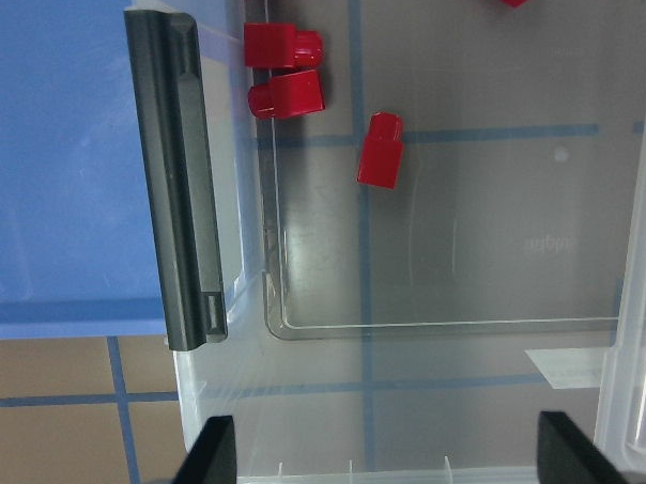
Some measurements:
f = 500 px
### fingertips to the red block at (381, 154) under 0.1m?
nope

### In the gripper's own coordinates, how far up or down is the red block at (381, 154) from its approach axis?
up by 0.103m

